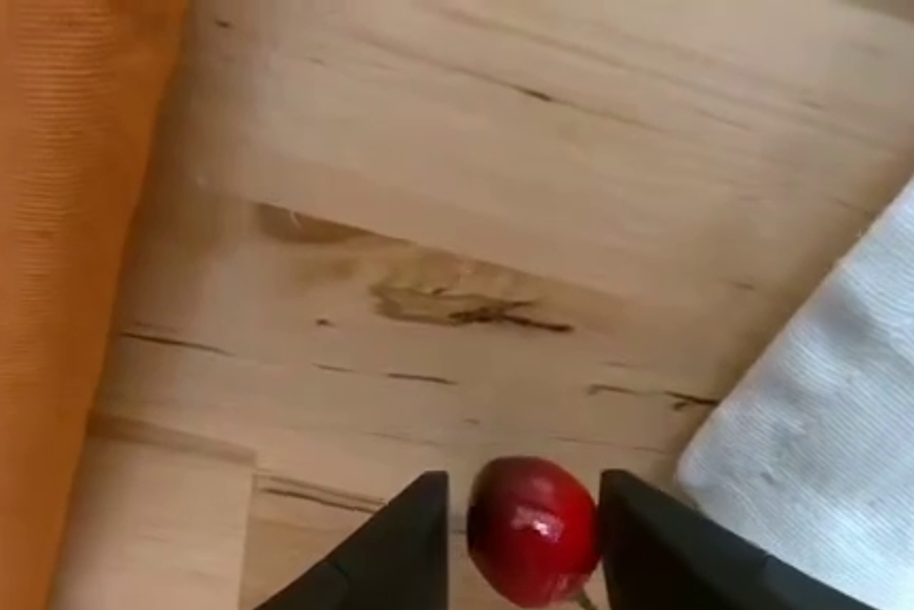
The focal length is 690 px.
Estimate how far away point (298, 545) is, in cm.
13.1
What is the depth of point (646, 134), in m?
0.093
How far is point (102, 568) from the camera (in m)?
0.139
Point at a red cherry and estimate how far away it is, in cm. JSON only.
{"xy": [532, 507], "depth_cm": 10.0}
